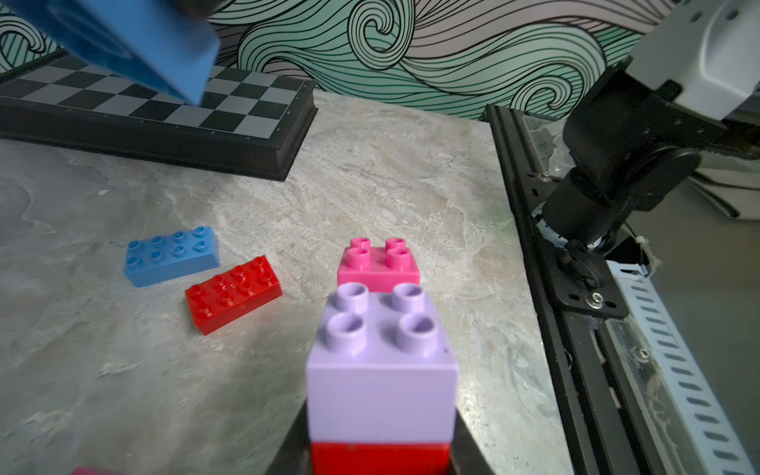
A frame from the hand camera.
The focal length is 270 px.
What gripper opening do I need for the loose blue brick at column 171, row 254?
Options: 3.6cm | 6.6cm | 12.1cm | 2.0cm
3.6cm
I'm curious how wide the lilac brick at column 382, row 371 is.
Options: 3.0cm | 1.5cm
3.0cm
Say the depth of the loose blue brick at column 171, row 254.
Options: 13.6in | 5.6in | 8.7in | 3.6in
8.7in
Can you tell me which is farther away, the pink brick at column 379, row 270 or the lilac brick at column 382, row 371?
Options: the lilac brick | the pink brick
the pink brick
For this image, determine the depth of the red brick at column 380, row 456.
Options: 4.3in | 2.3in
2.3in
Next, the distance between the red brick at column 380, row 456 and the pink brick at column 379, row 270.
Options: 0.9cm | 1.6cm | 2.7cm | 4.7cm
4.7cm
